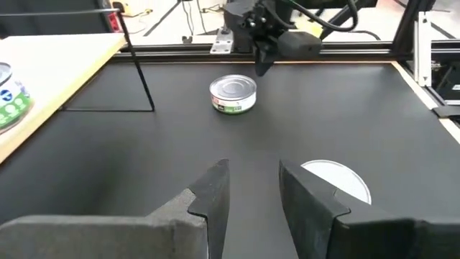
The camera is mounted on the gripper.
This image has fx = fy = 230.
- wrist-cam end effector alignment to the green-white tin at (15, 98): 0.191 m left / 0.016 m up.
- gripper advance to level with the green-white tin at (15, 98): 0.093 m.
